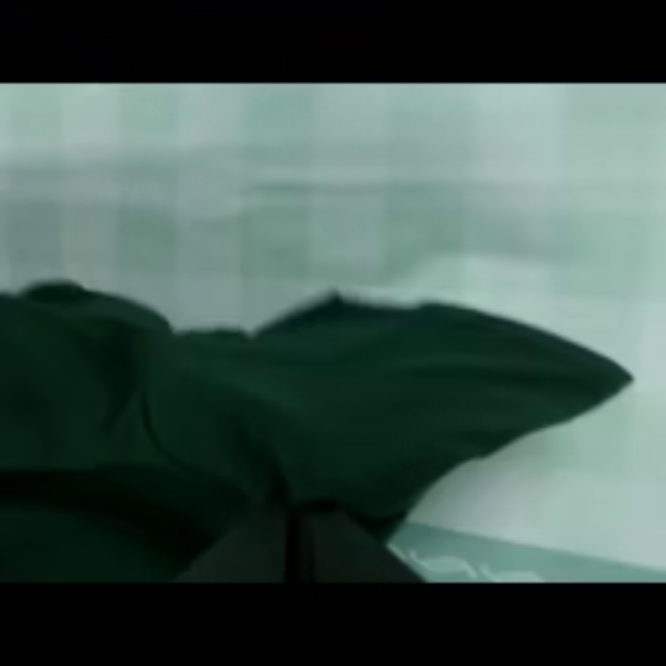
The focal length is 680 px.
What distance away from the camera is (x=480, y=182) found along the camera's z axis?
0.332 metres

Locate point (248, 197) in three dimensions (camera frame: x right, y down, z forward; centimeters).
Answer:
(-2.3, -9.6, 37.7)

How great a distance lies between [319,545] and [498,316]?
0.216m

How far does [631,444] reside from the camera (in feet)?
1.021

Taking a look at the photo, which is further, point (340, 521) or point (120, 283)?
point (120, 283)

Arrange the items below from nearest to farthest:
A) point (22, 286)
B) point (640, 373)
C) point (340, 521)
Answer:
point (340, 521) < point (640, 373) < point (22, 286)

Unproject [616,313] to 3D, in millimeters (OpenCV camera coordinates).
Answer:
(150, -26, 312)

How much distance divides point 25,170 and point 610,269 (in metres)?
0.344

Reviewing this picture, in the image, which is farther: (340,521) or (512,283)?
(512,283)

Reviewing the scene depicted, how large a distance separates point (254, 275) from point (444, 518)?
6.50 inches

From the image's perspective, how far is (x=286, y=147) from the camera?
0.367 m

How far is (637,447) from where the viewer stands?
310mm

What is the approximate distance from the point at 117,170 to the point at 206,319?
106 millimetres

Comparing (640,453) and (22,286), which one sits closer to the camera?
(640,453)

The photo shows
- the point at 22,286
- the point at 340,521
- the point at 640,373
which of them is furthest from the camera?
the point at 22,286

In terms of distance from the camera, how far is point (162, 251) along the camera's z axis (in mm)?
401

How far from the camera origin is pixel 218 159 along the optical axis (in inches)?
15.02

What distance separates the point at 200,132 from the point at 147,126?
0.117 feet

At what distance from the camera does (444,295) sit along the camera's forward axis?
342 mm

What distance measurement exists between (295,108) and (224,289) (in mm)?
105

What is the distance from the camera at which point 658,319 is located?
306 millimetres

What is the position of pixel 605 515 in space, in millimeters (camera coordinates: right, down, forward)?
(146, 67, 317)

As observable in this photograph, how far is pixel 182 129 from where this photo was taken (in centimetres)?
38.8
